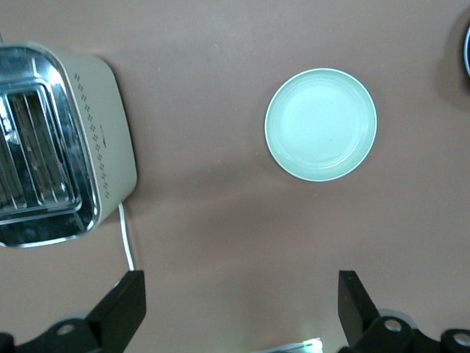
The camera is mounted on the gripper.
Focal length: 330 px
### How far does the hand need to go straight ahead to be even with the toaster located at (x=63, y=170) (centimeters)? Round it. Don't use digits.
Twenty-four centimetres.

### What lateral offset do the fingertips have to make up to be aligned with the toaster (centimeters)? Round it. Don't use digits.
Left by twenty-four centimetres.

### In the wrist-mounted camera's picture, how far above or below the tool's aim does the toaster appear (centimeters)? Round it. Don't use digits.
Up by two centimetres.

